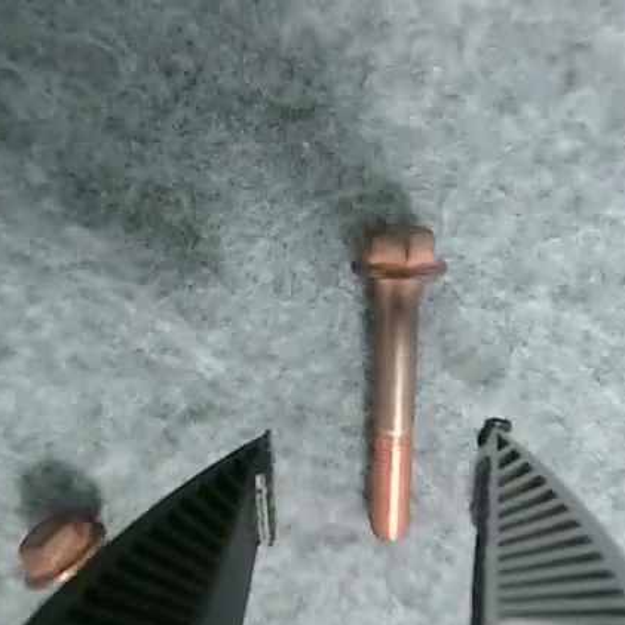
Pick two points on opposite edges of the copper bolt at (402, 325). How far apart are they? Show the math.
True size ≈ 6.2 cm
Edge pixels: (398, 229), (411, 493)
Size in the image = sqrt((411 - 398)^2 + (493 - 229)^2) = 264 px
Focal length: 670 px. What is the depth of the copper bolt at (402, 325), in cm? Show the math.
Distance from the camera = focal length * true size / size in the image = 670 * 6.2 / 264 = 15.7 cm
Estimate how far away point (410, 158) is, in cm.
14.8
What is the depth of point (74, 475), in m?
0.16
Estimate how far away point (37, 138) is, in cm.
14.1
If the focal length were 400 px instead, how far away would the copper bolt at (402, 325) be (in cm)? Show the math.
Distance from the camera = focal length * true size / size in the image = 400 * 6.2 / 264 = 9.4 cm
